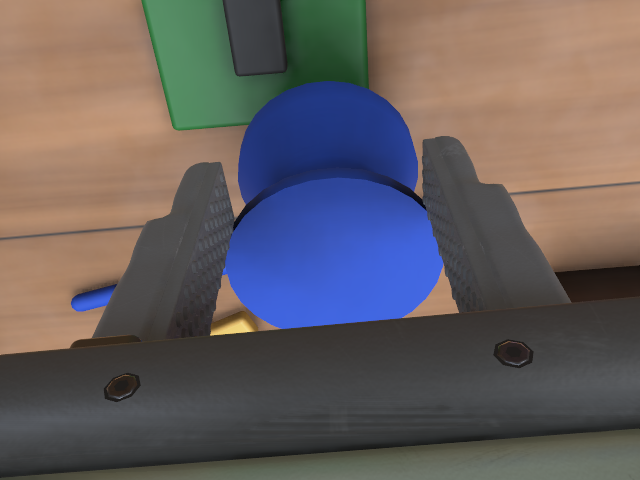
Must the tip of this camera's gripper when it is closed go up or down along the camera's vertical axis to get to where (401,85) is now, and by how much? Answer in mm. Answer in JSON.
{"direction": "up", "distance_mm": 51}

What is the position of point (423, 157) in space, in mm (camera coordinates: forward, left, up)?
(153, -28, 23)

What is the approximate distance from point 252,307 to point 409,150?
79mm

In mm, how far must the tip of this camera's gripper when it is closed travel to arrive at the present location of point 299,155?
27

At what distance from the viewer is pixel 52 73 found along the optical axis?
24.5 centimetres

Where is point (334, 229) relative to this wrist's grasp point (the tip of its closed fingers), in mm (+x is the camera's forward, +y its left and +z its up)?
(2, -3, -14)

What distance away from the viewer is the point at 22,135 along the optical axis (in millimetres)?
261

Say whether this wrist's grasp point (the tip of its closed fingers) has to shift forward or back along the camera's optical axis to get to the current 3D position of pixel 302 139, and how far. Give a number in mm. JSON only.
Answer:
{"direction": "forward", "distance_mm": 24}

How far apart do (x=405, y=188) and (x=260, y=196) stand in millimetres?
42

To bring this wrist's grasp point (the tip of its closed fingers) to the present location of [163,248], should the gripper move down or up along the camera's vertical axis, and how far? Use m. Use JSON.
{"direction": "down", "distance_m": 0.019}

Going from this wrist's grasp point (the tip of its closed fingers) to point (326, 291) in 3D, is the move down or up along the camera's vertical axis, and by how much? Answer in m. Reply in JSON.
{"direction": "down", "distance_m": 0.034}

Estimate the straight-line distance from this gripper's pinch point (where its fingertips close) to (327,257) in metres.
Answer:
0.025

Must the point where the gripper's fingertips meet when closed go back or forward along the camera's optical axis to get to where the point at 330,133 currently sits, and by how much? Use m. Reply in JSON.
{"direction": "forward", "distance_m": 0.023}

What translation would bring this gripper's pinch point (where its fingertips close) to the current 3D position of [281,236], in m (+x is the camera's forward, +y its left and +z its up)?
(0.003, 0.013, -0.016)

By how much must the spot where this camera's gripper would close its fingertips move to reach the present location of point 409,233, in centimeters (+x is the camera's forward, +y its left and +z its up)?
(0.4, -2.5, -1.5)

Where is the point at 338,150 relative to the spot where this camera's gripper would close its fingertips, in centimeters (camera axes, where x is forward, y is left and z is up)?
(2.2, -0.5, 1.2)

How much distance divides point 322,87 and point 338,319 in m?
0.080

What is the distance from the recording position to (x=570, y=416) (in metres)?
0.062

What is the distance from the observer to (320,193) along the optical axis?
0.157 metres

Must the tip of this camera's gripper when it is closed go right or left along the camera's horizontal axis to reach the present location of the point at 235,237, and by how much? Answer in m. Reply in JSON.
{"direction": "left", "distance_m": 0.026}
